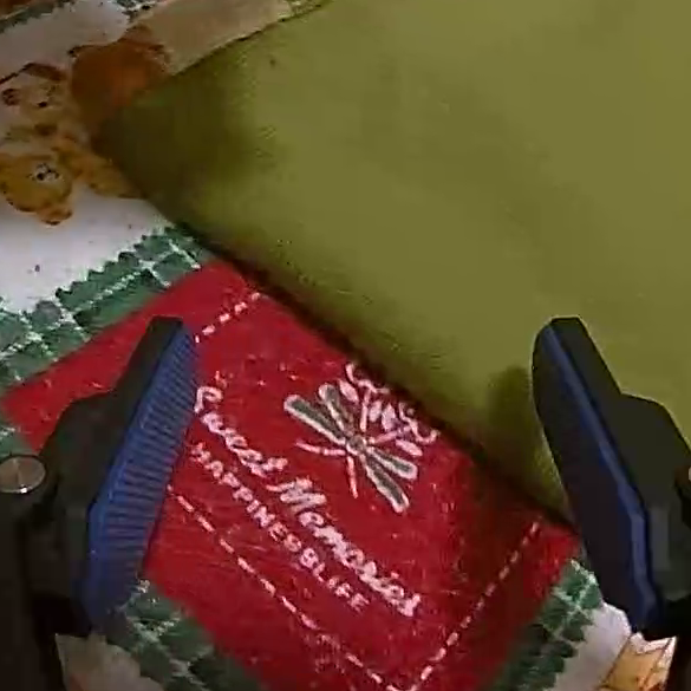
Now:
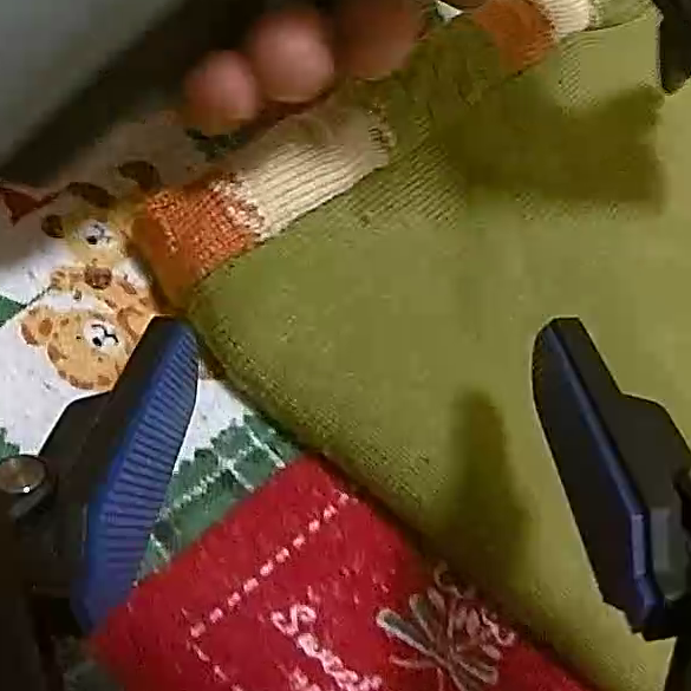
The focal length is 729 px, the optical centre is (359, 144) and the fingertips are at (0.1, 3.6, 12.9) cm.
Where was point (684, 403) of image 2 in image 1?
[659, 254]
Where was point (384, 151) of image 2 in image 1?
[287, 3]
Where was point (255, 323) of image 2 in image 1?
[172, 152]
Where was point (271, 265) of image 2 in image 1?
[184, 102]
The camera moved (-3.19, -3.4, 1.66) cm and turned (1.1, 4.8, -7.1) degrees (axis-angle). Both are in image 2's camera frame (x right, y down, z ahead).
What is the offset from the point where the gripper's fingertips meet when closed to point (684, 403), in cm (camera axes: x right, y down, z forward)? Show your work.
Same point in image 1: (659, 254)
Lens distortion: too large to triangulate
Depth ≈ 15.2 cm
Right of the camera ≈ 7.7 cm
Down from the camera ≈ 6.1 cm
From the fingertips = (right, down, depth) - fingertips = (7.7, 6.1, 15.2) - (0.1, 3.6, 12.9) = (7.6, 2.5, 2.3) cm
If I closed now, would that point be between the fingertips? no
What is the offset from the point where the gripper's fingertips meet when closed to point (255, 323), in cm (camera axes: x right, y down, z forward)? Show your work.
Same point in image 1: (172, 152)
Lens distortion: small
Corrected for the turn = (172, 152) rotated by (-1.1, -4.8, 7.1) degrees = (105, 139)
Parallax in y = 139 - 323 = -184 px
Pixels from centre = 139 - 144 = -5 px
Depth = (focal length * move down - pixels from centre * move ahead) / parallax = (729 * (-3.4) - (-5) * 1.66) / (-184) = (-2478.6 - (-8.3)) / (-184) = -2470.3 / (-184) = 13.4 cm
Right of the camera = (x - centre x) * depth / focal length = (255 - 359) * 13.4 / 729 = -1.9 cm
Down from the camera = (y - centre y) * depth / focal length = (323 - 144) * 13.4 / 729 = 3.3 cm
From the fingertips = (right, down, depth) - fingertips = (-1.9, 3.3, 13.4) - (0.1, 3.6, 12.9) = (-2.0, -0.3, 0.5) cm
If I closed now, would that point be between the fingertips? maybe
